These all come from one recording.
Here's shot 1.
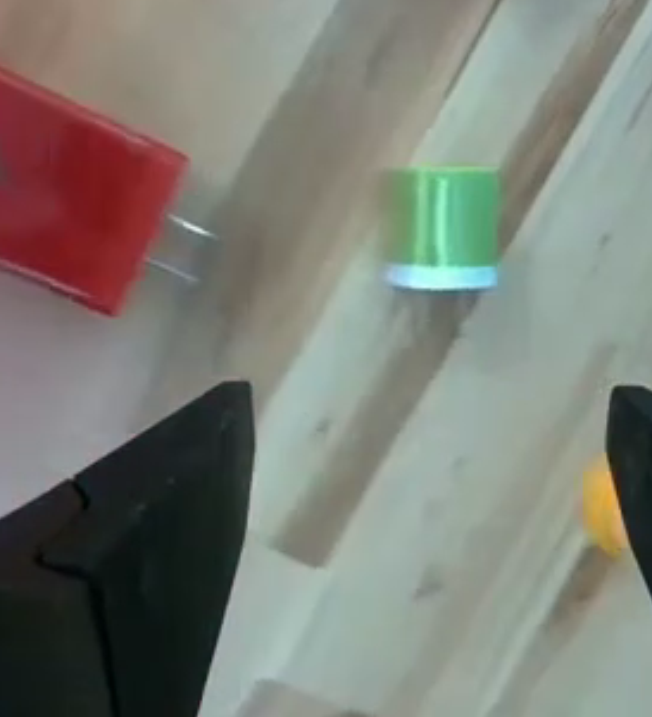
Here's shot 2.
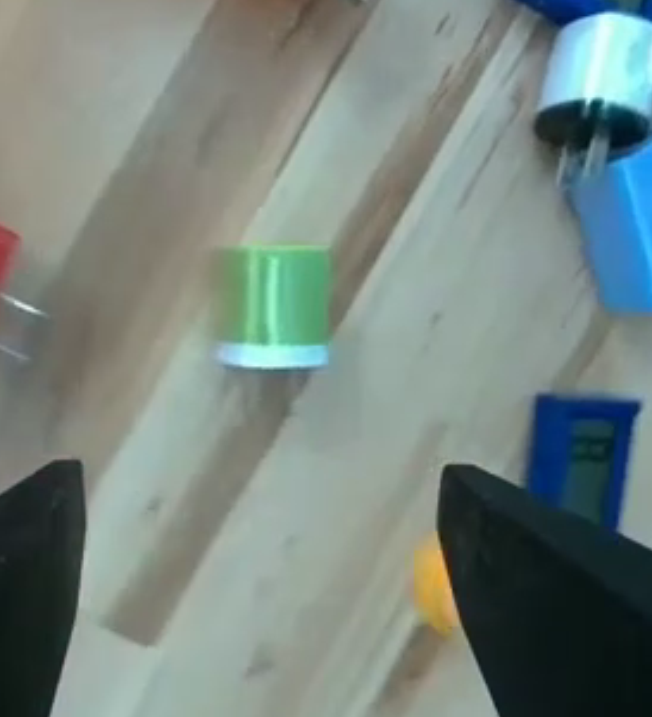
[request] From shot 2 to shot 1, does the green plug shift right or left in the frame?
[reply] right
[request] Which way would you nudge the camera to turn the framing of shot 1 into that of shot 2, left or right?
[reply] right
